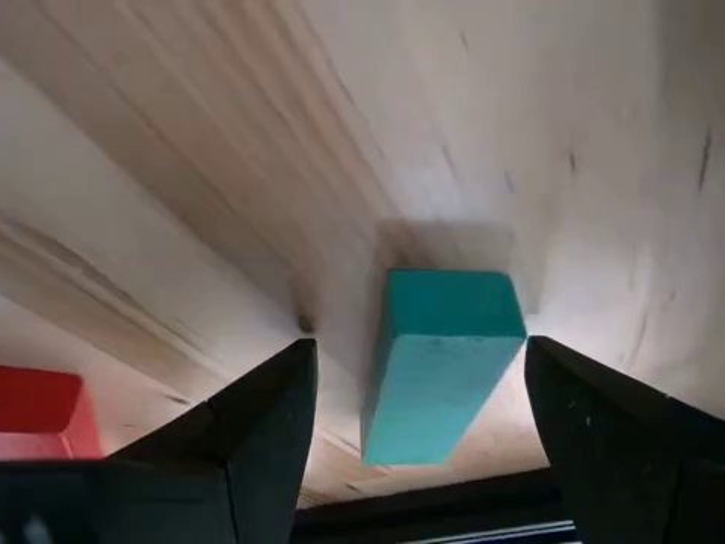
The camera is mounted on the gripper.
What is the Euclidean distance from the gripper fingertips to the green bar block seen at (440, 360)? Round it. 0.02m
